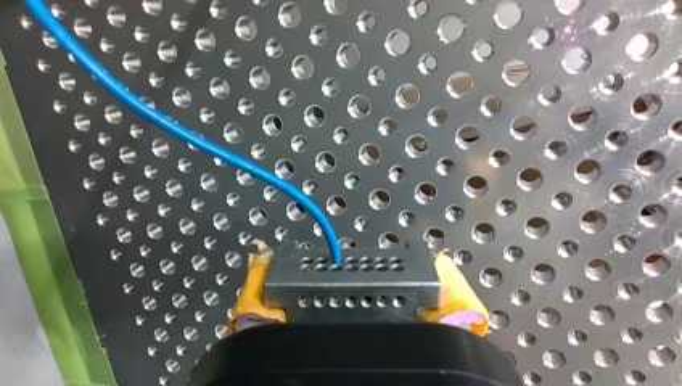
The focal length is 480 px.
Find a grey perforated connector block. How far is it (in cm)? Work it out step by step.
Position in the image: (377, 288)
Edges: (266, 286), (439, 284)
Size in pixels = sqrt((439 - 266)^2 + (286 - 284)^2) = 173 px
Physical size ≈ 4.0 cm
Depth = focal length * physical size / size in pixels = 480 * 4.0 / 173 = 11.1 cm
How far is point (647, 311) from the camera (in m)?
0.191
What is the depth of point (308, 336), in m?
0.081
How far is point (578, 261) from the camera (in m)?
0.192
